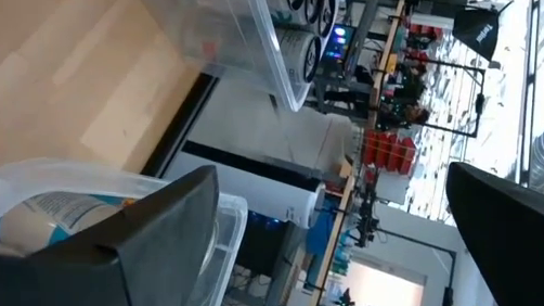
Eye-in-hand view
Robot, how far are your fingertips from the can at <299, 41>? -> Measured from the fingertips, the can at <299, 41> is 275 mm away.
